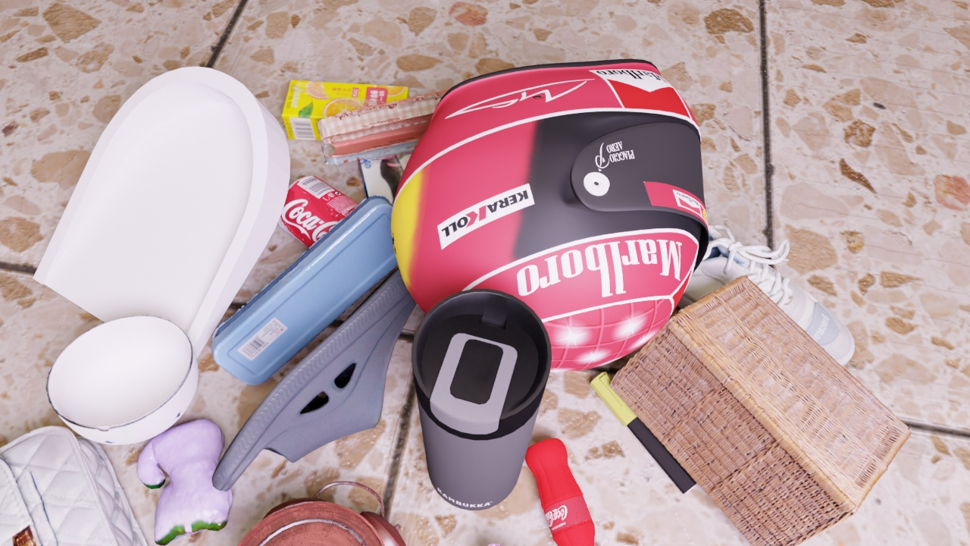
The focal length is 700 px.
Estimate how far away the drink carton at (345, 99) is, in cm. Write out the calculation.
Opposite edges: (287, 90), (409, 96)
Real span parallel to the image plane ≈ 13.7 cm
Apparent span = √((409 − 287)² + (96 − 90)²) = 122 px
Depth = focal length × real span ÷ apparent span = 700 × 13.7 ÷ 122 = 78.6 cm
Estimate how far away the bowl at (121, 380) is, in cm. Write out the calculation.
Opposite edges: (47, 380), (197, 380)
Real span parallel to the image plane ≈ 12.8 cm
Apparent span = 197 − 47 = 150 px
Depth = focal length × real span ÷ apparent span = 700 × 12.8 ÷ 150 = 59.7 cm
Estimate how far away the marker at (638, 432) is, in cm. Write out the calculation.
Opposite edges: (596, 375), (688, 490)
Real span parallel to the image plane ≈ 13.1 cm
Apparent span = √((688 − 596)² + (490 − 375)²) = 147 px
Depth = focal length × real span ÷ apparent span = 700 × 13.1 ÷ 147 = 62.4 cm
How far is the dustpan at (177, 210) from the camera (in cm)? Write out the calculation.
Opposite edges: (229, 74), (104, 322)
Real span parallel to the image plane ≈ 26.2 cm
Apparent span = √((229 − 104)² + (322 − 74)²) = 278 px
Depth = focal length × real span ÷ apparent span = 700 × 26.2 ÷ 278 = 66.0 cm
